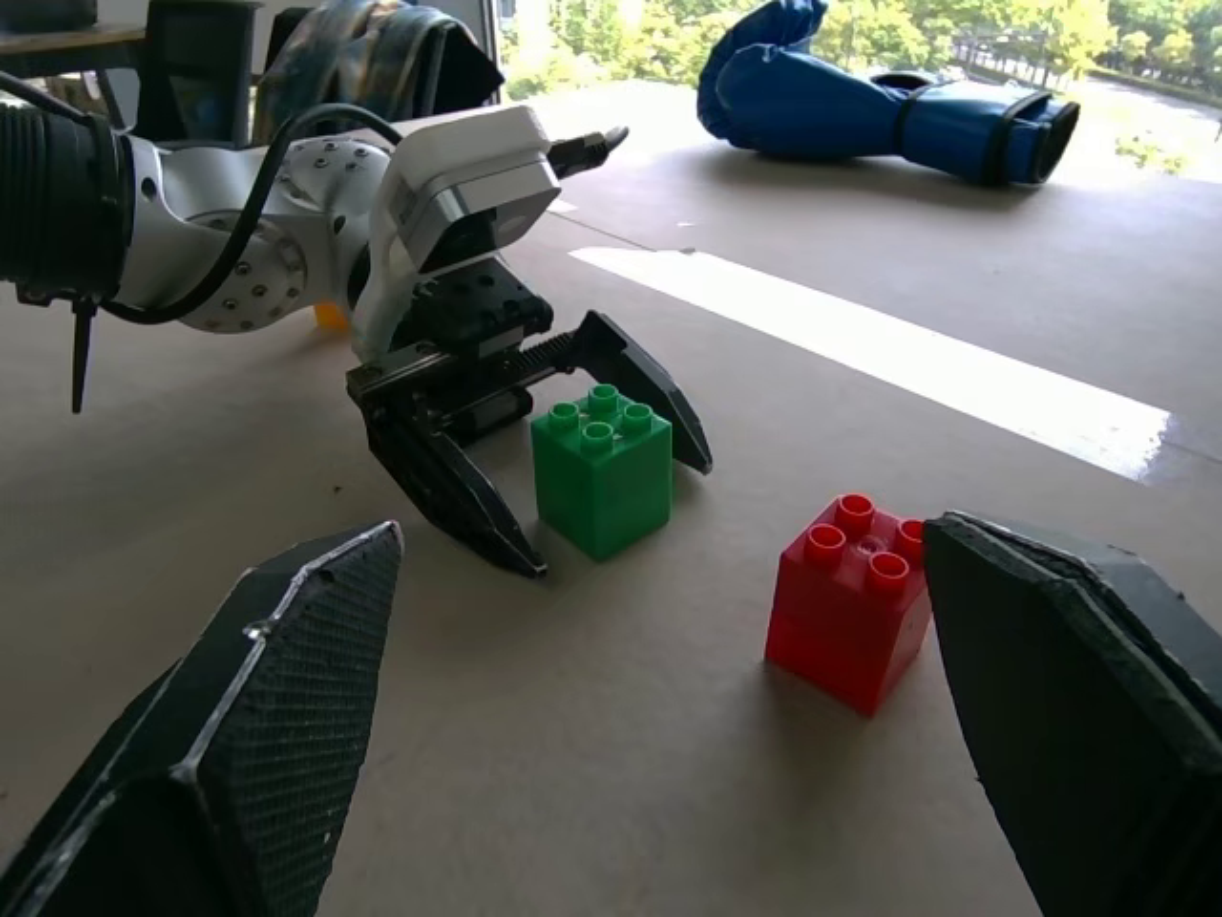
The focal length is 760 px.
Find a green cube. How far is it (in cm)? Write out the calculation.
Location: (602, 470)
Opposite edges: (595, 385), (613, 554)
Size in the image = √((613 - 595)² + (554 - 385)²) = 170 px
Physical size ≈ 5.3 cm
Distance from the camera = focal length · physical size / size in the image = 760 · 5.3 / 170 = 23.7 cm
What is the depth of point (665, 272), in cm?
41.8
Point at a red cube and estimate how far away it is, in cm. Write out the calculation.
Location: (846, 600)
Opposite edges: (807, 679), (898, 517)
Size in the image = √((898 - 807)² + (679 - 517)²) = 186 px
Physical size ≈ 4.7 cm
Distance from the camera = focal length · physical size / size in the image = 760 · 4.7 / 186 = 19.2 cm
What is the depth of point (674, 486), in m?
0.264
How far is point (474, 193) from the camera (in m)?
0.217
